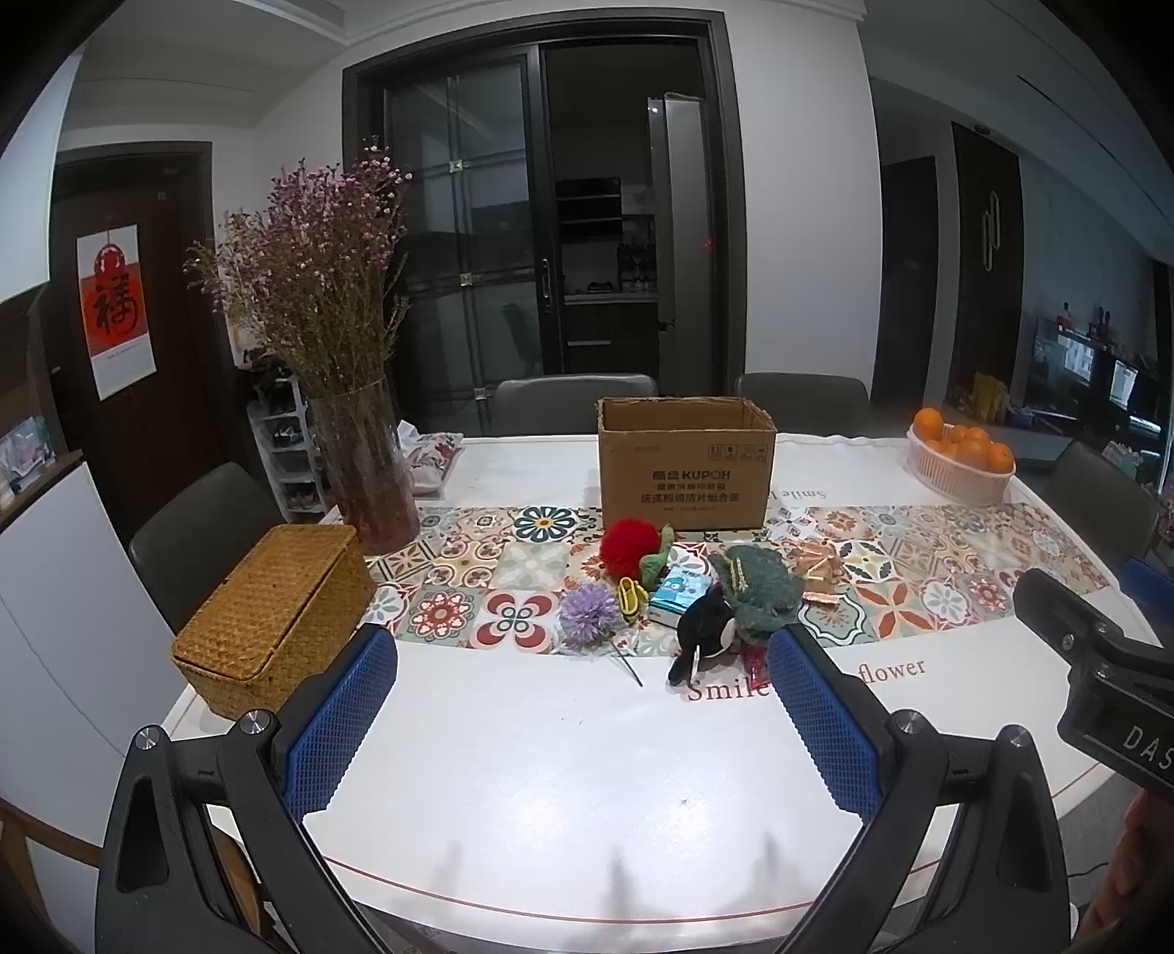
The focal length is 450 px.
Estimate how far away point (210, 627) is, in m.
0.35
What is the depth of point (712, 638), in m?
0.39
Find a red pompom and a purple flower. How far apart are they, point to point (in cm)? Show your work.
Red pompom: at (629, 538), depth ≈ 50.8 cm
Purple flower: at (588, 614), depth ≈ 43.0 cm
Difference across the image ≈ 8.3 cm
Depth difference = 50.8 - 43.0 = 7.8 cm
Total distance = √(difference across the image² + depth difference²) = √(8.3² + 7.8²) = 11.4 cm
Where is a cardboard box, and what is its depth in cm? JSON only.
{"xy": [682, 461], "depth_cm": 56.1}
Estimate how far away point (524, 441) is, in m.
0.94
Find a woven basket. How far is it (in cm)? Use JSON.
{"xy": [283, 614], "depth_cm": 37.1}
